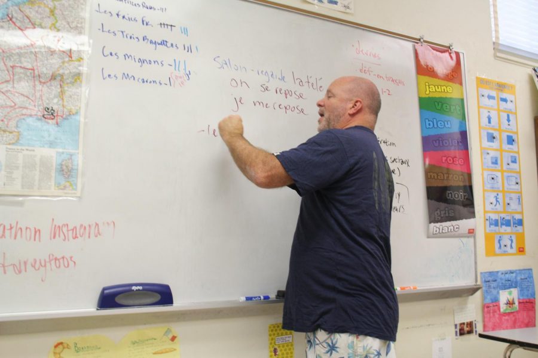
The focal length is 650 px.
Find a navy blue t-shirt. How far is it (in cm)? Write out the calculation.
Position in the image: (341, 235)
Edge pixels: (339, 130), (344, 332)
Apparent size = sqrt((344 - 339)^2 + (332 - 130)^2) = 202 px
Physical size ≈ 75.7 cm
Distance = focal length * physical size / apparent size = 650 * 75.7 / 202 = 243.6 cm
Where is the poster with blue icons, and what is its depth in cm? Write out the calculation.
Position in the image: (500, 168)
Edge pixels: (494, 81), (506, 254)
Apparent size = sqrt((506 - 494)^2 + (254 - 81)^2) = 173 px
Physical size ≈ 93.7 cm
Distance = focal length * physical size / apparent size = 650 * 93.7 / 173 = 352.1 cm
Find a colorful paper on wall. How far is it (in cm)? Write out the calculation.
Position in the image: (445, 142)
Edge pixels: (434, 48), (454, 235)
Apparent size = sqrt((454 - 434)^2 + (235 - 48)^2) = 188 px
Physical size ≈ 95.9 cm
Distance = focal length * physical size / apparent size = 650 * 95.9 / 188 = 331.6 cm
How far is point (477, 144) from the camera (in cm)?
345.9
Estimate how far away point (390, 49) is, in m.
3.225
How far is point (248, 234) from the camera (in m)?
2.745
